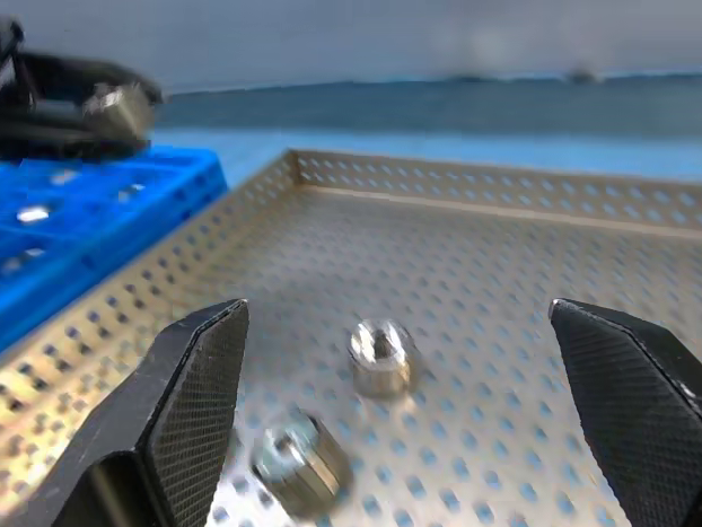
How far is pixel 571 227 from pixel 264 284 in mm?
225

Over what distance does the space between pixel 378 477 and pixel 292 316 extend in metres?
0.121

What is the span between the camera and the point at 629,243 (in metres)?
0.298

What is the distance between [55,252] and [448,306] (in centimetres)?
24.2

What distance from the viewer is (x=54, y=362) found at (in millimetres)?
248

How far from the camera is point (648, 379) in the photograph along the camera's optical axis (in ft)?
0.228

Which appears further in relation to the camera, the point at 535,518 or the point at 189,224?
the point at 189,224

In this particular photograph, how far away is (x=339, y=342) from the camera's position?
0.260 m

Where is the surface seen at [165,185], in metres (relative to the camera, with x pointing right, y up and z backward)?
(-0.138, 0.058, -0.327)

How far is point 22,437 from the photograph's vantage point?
227mm

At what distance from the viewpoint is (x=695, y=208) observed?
295 millimetres

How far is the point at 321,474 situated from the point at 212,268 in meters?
0.205

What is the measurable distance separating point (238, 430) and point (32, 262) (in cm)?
16.6

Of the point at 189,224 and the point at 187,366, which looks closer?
the point at 187,366

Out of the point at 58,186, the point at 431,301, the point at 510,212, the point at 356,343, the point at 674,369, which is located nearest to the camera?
the point at 674,369

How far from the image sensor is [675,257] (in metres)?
0.279

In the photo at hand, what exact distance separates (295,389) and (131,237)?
0.514ft

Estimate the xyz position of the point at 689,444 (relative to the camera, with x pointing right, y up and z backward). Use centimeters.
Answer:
(4.7, -2.5, -6.1)

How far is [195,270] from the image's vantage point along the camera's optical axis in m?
0.328

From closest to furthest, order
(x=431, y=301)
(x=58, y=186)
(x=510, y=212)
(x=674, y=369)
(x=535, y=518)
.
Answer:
(x=674, y=369), (x=535, y=518), (x=431, y=301), (x=510, y=212), (x=58, y=186)

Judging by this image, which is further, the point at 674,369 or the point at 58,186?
the point at 58,186

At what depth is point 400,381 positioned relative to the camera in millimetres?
222

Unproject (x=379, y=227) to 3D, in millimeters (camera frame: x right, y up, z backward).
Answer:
(23, 29, -358)
